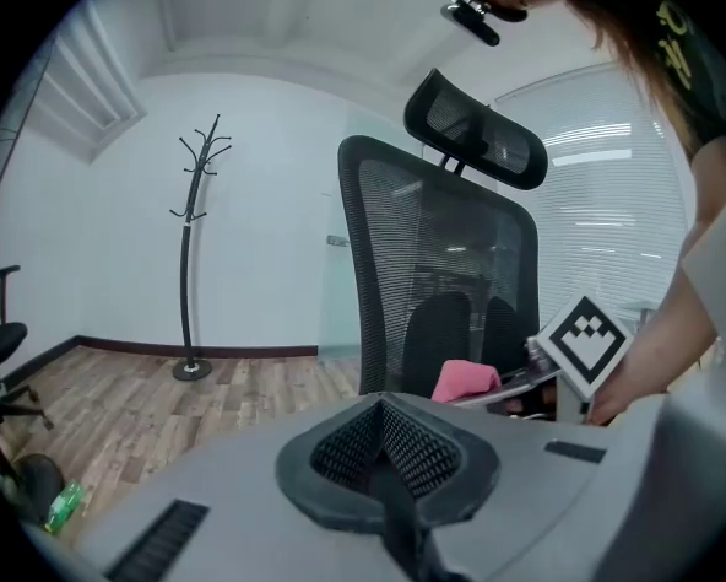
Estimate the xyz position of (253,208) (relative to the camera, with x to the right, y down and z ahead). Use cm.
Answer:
(-81.9, -61.7, 121.6)

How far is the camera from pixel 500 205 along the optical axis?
375 millimetres

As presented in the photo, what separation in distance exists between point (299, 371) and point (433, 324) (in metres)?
1.271

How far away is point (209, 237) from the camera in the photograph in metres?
1.117

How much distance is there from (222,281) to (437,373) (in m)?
1.503

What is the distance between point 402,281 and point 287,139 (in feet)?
5.582

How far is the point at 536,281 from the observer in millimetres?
348

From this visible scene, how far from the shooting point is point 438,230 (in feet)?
0.983

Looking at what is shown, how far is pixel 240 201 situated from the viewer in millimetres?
1172

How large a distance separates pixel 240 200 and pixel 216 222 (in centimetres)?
24.0

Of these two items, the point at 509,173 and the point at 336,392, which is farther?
the point at 336,392

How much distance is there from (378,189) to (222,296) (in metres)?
1.438

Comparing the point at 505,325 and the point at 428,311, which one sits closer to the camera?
the point at 428,311

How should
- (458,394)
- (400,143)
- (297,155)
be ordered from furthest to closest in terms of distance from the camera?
(400,143) → (297,155) → (458,394)

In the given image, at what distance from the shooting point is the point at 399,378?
0.737ft

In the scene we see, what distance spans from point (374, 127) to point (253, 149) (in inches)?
45.50

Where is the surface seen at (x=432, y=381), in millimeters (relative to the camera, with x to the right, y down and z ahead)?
(100, 131, 240)

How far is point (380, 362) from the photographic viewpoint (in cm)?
21.8

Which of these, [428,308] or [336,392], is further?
[336,392]

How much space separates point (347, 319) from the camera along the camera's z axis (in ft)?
5.068

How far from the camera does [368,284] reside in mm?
230

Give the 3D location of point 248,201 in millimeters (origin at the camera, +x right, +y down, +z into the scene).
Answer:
(-856, -662, 1195)

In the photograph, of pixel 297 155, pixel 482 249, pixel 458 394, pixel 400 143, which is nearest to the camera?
pixel 458 394
